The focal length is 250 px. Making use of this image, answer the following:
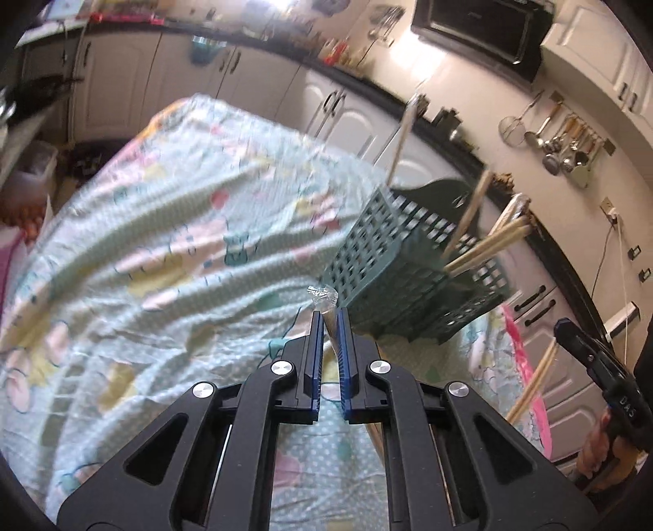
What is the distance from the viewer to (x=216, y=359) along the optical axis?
159 mm

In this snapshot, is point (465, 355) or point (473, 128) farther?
point (473, 128)

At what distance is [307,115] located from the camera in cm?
118.1

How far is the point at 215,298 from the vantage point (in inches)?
7.47

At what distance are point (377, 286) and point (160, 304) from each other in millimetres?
167

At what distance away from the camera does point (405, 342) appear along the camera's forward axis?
0.262 metres

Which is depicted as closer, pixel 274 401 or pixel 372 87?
pixel 274 401

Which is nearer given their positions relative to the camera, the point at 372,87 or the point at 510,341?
the point at 510,341

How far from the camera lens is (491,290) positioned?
21.2 cm

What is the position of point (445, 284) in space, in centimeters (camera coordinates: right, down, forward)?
(9.7, 2.0, 18.8)

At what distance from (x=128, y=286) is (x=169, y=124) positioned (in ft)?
1.060

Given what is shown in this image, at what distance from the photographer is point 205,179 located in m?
0.275

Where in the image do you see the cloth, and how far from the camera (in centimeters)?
(163,262), 18.2 centimeters

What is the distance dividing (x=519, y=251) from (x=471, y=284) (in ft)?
1.951

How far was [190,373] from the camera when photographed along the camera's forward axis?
0.466 ft

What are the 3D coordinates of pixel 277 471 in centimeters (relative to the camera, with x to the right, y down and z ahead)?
(-3.3, 14.1, 12.2)

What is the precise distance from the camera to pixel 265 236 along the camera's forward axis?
0.845ft

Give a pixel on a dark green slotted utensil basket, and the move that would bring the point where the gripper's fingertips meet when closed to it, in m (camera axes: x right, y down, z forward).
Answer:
(404, 278), offset (0.059, -0.021, 0.052)

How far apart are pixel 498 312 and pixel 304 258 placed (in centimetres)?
42.9
